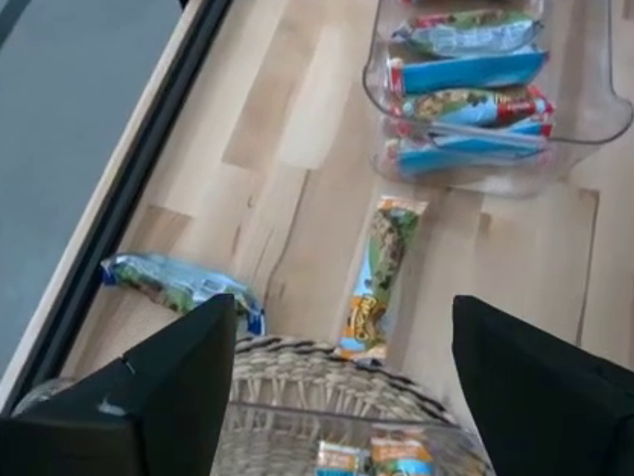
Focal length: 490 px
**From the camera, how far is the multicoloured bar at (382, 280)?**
approx. 0.356 metres

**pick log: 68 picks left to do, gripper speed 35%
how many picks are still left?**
68 picks

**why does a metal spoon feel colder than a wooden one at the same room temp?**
Metal conducts heat away from your hand faster than wood does.

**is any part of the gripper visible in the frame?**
Yes, two black gripper fingers show at the bottom.

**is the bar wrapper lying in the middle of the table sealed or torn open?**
It looks sealed.

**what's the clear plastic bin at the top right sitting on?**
It's sitting on the wooden tabletop.

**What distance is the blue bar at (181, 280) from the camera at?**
approx. 0.365 metres

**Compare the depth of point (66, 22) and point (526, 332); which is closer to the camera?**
point (526, 332)

